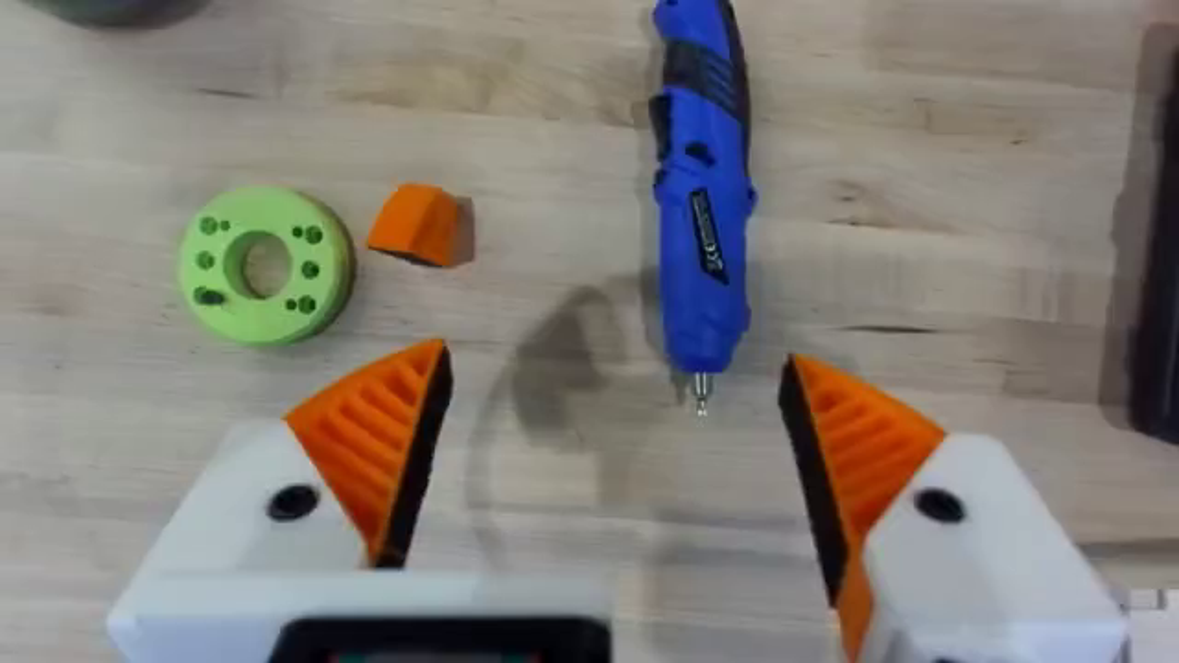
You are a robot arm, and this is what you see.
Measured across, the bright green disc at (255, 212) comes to 3.6 inches.
